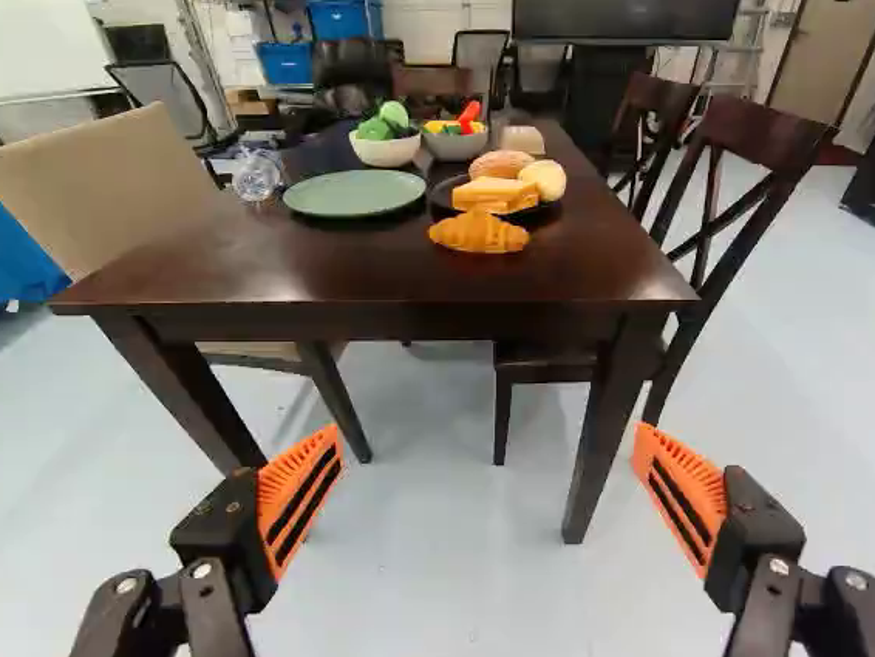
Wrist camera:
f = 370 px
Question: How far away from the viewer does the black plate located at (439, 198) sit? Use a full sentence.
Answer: The camera is separated from the black plate located at (439, 198) by 64.5 cm.

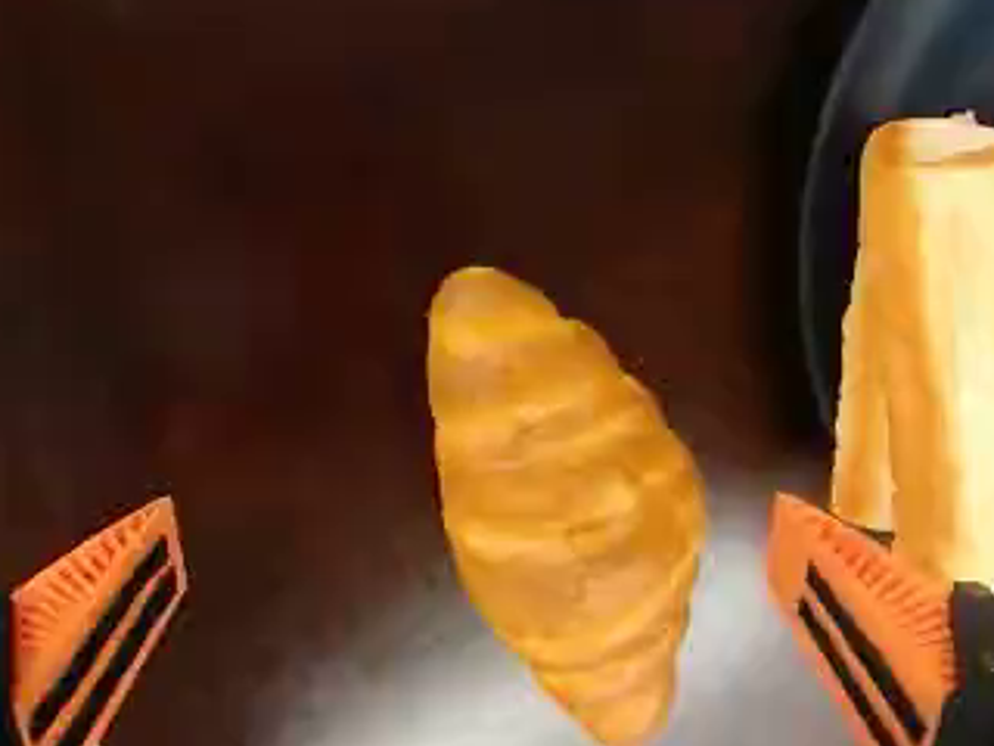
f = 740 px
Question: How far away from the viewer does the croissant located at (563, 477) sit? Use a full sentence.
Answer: The camera is separated from the croissant located at (563, 477) by 17.6 cm.

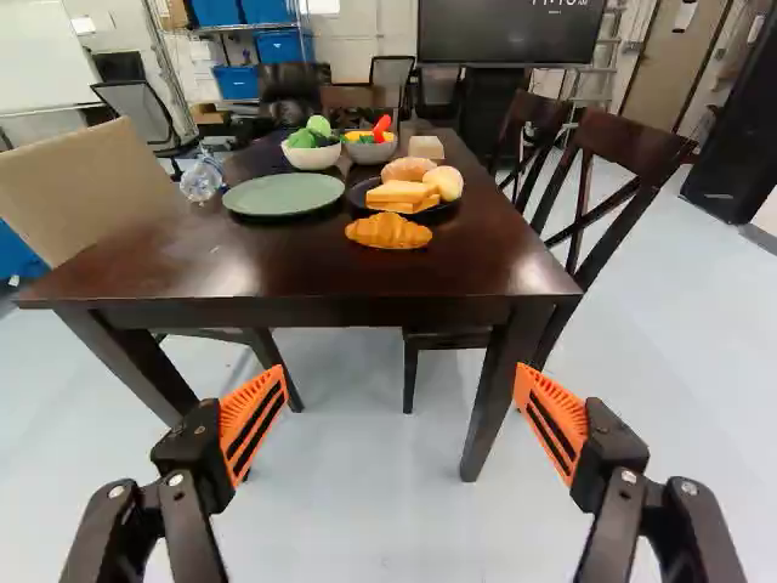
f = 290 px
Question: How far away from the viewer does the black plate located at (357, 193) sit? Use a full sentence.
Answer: The camera is separated from the black plate located at (357, 193) by 63.0 cm.

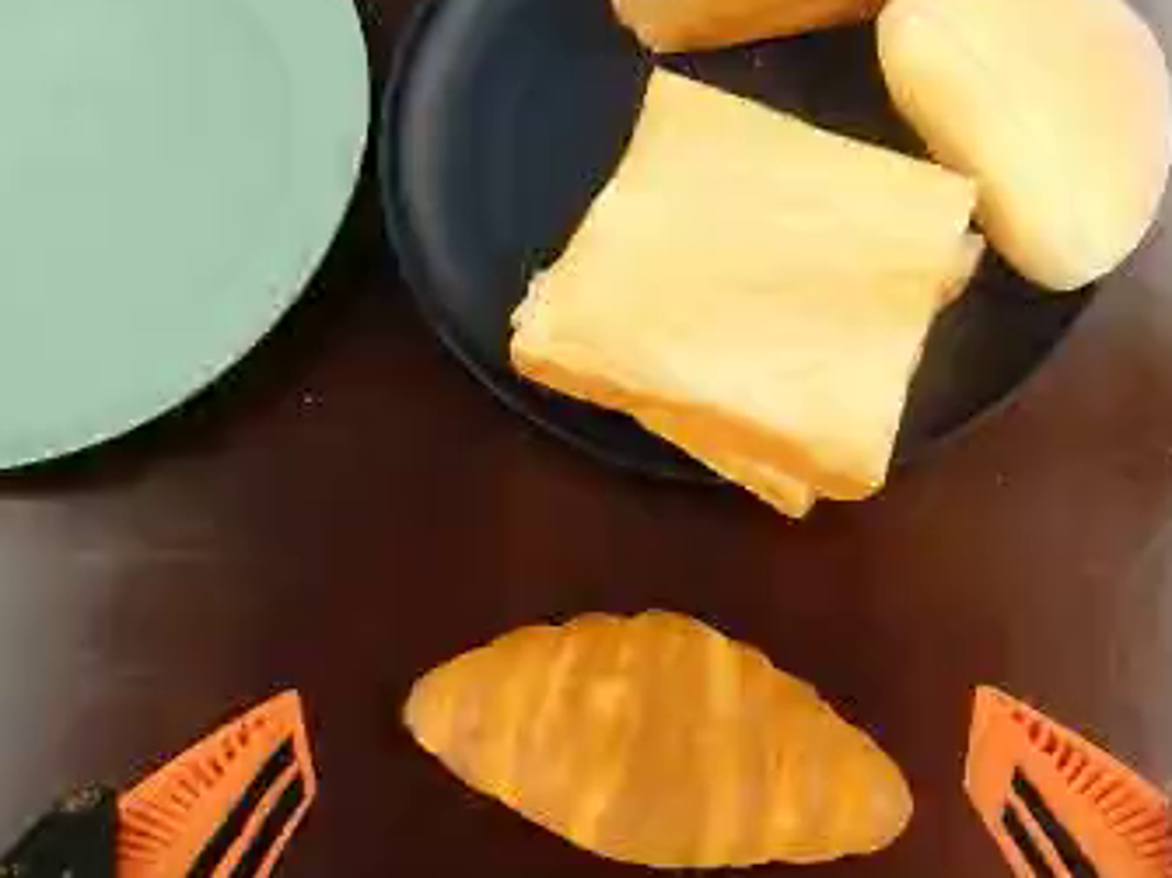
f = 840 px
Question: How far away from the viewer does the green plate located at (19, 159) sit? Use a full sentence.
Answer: The camera is separated from the green plate located at (19, 159) by 29.6 cm.

